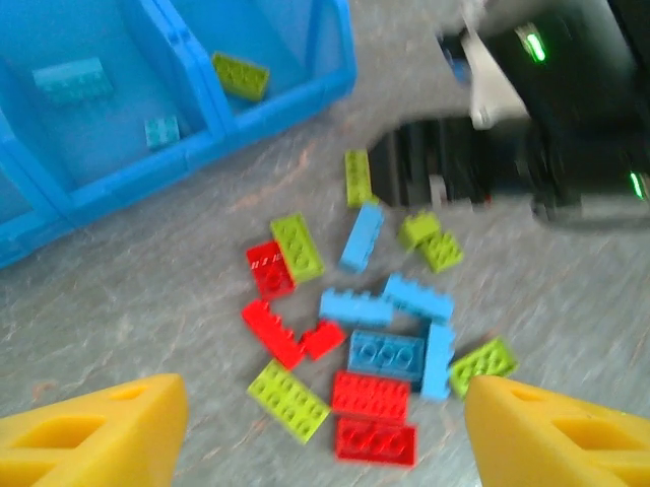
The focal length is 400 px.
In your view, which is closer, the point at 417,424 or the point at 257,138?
the point at 417,424

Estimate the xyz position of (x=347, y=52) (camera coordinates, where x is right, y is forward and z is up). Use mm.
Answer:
(27, 391, 190)

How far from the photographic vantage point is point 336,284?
384 mm

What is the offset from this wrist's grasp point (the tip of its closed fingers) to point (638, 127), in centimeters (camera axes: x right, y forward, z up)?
(13.8, 7.9, 8.6)

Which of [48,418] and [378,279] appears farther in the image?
[378,279]

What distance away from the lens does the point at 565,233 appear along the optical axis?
433mm

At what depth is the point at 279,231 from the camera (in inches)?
15.22

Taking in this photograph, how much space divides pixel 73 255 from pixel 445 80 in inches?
17.92

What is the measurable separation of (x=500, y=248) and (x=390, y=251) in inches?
4.69

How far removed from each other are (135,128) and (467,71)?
32.8 cm

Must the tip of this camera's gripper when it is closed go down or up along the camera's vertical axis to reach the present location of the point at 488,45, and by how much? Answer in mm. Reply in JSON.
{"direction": "up", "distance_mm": 121}

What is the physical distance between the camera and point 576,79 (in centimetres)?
16.2

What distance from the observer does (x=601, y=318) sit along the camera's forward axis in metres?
0.402

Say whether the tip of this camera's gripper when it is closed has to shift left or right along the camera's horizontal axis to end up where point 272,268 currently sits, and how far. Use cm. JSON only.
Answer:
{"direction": "left", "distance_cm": 4.4}

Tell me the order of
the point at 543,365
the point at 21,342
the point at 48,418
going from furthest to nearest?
the point at 543,365, the point at 21,342, the point at 48,418

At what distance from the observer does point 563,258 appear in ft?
1.384

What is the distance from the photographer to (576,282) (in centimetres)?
41.3

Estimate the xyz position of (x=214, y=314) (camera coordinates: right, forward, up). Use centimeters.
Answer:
(-9.5, 36.2, -6.3)

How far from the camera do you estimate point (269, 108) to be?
0.379 metres

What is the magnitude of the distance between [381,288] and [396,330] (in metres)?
0.042

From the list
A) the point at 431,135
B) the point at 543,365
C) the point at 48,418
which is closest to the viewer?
the point at 48,418

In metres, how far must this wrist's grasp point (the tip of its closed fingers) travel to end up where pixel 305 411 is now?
0.252

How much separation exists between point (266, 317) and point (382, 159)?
158 millimetres

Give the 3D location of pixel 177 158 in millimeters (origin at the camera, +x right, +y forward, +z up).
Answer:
(-127, 353, 76)

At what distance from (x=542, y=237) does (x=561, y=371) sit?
138mm

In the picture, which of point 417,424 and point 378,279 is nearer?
point 417,424

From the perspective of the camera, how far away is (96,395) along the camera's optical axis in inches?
3.08
